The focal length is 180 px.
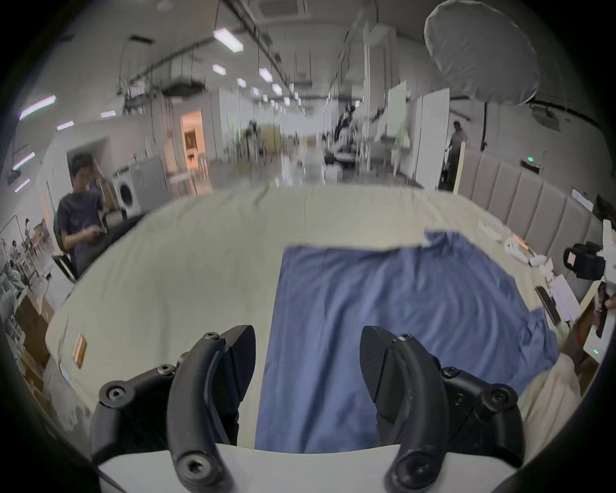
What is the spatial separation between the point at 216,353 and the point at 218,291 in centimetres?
32.0

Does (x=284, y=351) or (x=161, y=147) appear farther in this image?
(x=161, y=147)

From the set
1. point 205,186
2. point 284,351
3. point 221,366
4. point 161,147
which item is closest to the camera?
point 221,366

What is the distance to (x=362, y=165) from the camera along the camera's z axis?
4150 mm

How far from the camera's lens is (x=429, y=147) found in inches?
93.53

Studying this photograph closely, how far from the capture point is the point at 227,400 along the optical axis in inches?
2.38

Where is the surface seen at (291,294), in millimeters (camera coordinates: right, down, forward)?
(-32, 90, 344)

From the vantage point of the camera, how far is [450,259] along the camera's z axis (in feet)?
1.363

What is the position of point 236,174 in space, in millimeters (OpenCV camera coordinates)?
(-1756, -1791, 4067)

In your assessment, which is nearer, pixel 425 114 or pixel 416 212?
pixel 416 212

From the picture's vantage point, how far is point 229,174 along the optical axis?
421.0 cm

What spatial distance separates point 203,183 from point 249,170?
121.7 centimetres

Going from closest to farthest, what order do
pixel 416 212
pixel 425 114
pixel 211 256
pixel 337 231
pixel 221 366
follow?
pixel 221 366 → pixel 211 256 → pixel 337 231 → pixel 416 212 → pixel 425 114

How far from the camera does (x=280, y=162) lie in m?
5.012

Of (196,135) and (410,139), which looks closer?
(410,139)

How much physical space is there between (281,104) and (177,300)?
7314 millimetres

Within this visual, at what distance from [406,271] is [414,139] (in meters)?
3.810

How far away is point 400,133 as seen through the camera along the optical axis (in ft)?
9.950

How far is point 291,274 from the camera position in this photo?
0.389 meters

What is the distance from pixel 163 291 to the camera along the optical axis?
333 mm

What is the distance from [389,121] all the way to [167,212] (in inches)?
186.50

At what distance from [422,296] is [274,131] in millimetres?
7123

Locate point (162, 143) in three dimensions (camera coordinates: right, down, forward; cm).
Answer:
(-528.6, -374.8, 450.5)
